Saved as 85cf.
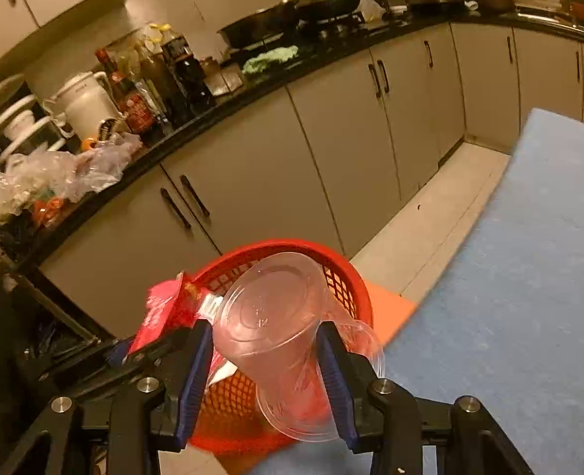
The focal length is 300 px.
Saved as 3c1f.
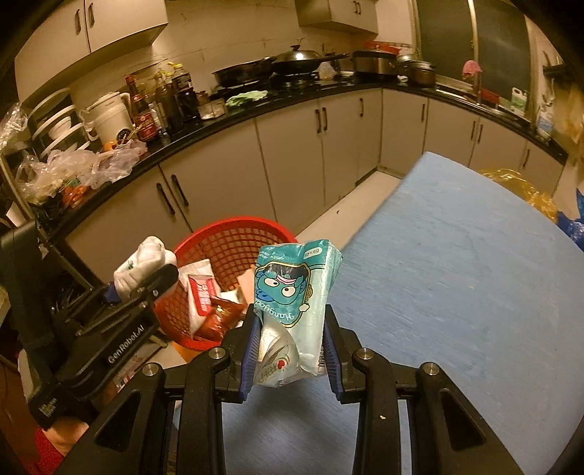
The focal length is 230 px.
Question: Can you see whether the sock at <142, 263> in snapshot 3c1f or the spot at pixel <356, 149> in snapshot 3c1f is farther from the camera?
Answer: spot at pixel <356, 149> in snapshot 3c1f

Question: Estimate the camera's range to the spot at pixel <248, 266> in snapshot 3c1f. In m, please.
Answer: 0.386

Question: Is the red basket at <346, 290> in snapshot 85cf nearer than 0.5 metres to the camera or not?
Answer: Yes

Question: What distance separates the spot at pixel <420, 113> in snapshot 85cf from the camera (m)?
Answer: 1.135

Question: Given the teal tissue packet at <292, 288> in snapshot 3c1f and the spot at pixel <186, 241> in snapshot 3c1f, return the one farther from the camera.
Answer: spot at pixel <186, 241> in snapshot 3c1f

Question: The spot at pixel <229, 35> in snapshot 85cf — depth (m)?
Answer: 0.833

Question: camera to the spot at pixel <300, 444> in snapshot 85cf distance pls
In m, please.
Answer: 0.153

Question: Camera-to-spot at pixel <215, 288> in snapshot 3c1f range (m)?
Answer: 0.305

